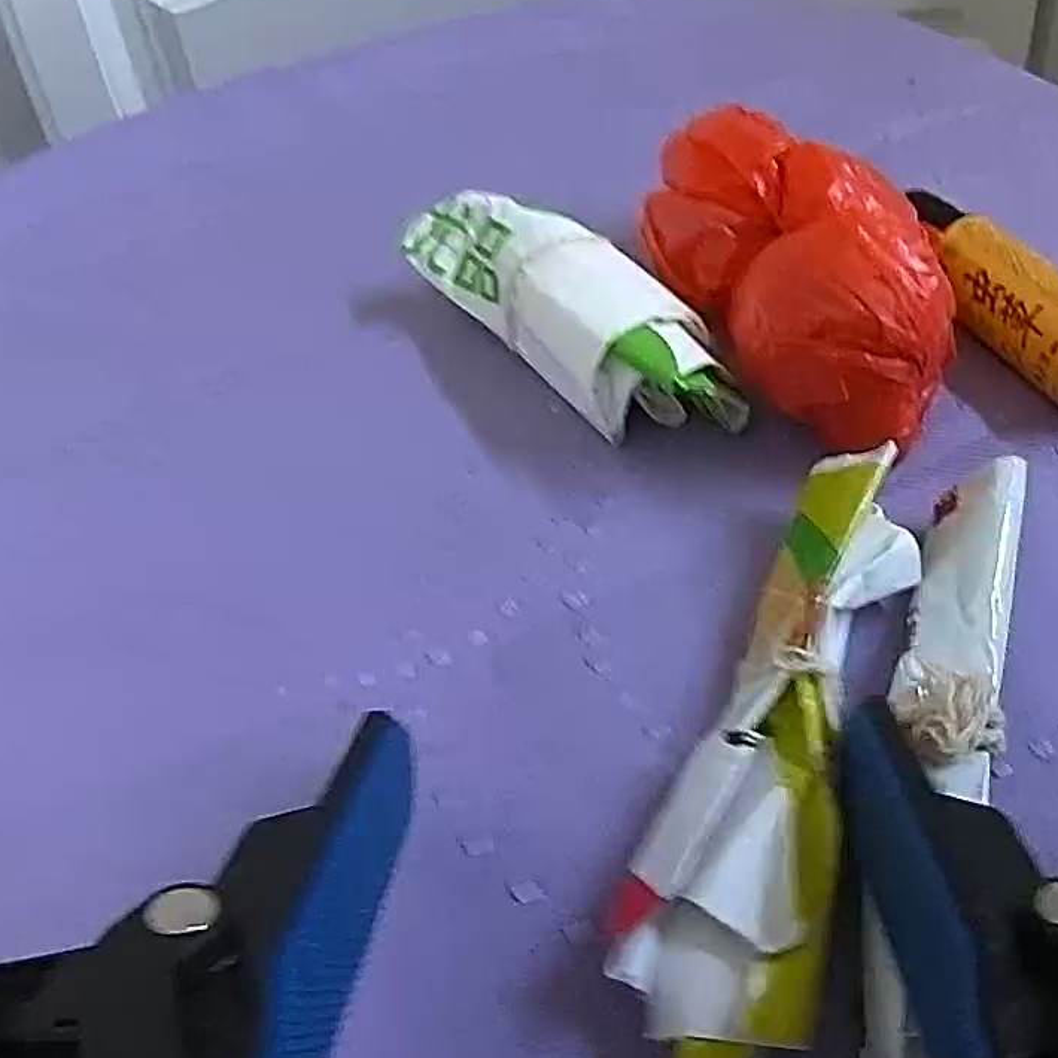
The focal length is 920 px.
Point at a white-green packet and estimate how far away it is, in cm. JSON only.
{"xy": [614, 344], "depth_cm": 15.8}
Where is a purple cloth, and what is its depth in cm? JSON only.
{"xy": [27, 559], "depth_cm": 16.3}
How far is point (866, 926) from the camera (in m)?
0.104
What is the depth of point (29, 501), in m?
0.174
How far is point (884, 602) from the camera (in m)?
0.143
